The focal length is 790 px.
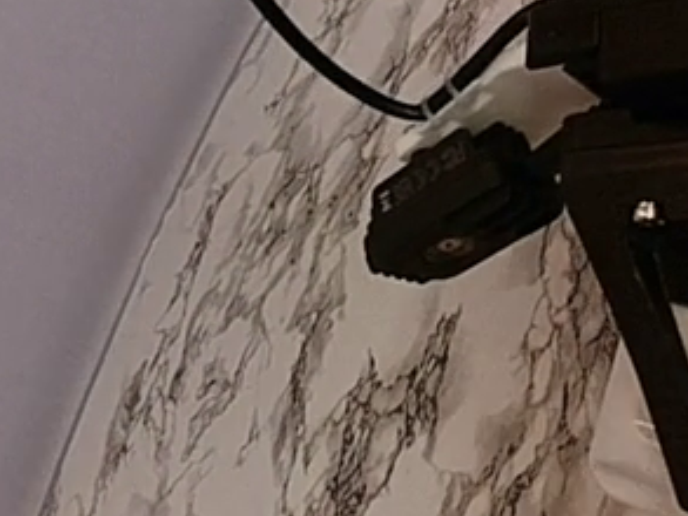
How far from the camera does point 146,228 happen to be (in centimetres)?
65.7

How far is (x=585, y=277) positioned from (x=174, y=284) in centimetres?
33.2

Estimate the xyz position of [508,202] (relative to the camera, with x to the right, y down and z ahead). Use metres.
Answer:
(0.042, -0.014, 0.200)

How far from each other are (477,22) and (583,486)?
10.81 inches

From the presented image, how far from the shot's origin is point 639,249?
15.7 cm

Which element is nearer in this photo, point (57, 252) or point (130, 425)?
point (130, 425)

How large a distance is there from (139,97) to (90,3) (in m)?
0.09

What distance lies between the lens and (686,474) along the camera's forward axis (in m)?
0.15

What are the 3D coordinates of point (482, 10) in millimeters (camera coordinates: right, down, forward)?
(80, -146, 446)

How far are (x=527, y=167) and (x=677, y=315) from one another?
5.7 cm

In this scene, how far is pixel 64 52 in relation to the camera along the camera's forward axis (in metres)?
0.59

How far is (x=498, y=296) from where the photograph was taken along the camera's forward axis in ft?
1.19

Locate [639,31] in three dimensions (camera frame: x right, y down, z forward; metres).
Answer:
(0.055, -0.042, 0.136)

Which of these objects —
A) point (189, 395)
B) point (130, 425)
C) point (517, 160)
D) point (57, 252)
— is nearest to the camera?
point (517, 160)

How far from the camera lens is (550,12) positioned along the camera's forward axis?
151mm

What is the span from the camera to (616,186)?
155 mm

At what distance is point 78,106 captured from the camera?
602mm

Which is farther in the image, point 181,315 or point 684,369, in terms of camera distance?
point 181,315

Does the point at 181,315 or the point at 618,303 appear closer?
the point at 618,303

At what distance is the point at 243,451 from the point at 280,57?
299 millimetres

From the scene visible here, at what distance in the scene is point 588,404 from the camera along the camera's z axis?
1.017 feet

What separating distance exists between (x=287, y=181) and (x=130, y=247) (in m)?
0.20

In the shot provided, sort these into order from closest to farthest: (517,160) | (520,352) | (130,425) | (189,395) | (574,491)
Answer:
(517,160), (574,491), (520,352), (189,395), (130,425)
